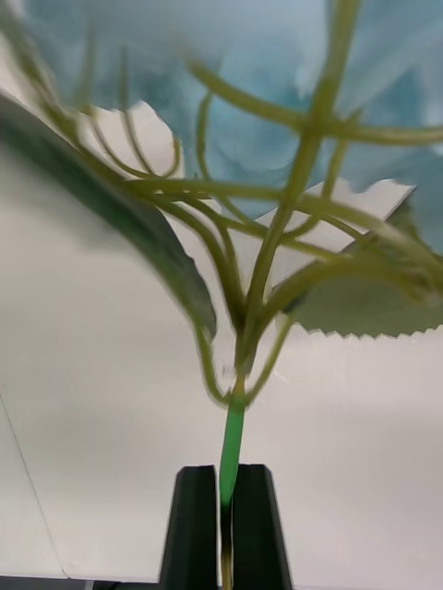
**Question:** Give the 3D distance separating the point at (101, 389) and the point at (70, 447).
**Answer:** 6.0 cm

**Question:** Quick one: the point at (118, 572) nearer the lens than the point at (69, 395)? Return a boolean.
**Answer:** false

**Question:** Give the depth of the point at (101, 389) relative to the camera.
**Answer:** 24.3 cm

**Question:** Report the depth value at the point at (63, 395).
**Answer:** 24.8 cm

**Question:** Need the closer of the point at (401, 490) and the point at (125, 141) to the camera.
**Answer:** the point at (125, 141)

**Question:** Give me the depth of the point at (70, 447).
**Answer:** 26.3 cm

